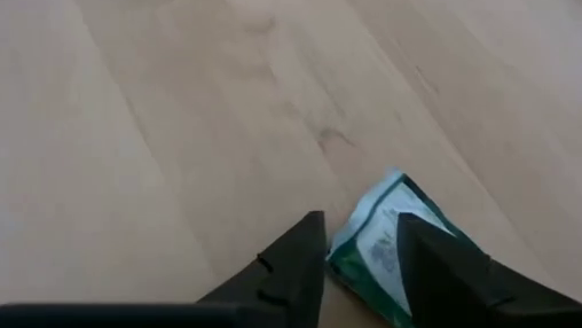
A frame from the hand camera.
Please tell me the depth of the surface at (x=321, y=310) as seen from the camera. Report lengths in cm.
8.8 cm
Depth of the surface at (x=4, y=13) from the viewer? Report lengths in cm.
9.7 cm
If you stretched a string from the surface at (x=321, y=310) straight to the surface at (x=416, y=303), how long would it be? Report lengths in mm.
23 mm
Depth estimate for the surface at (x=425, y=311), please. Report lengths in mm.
81 mm
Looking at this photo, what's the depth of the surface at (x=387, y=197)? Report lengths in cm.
9.9 cm
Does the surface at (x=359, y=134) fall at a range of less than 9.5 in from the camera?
yes
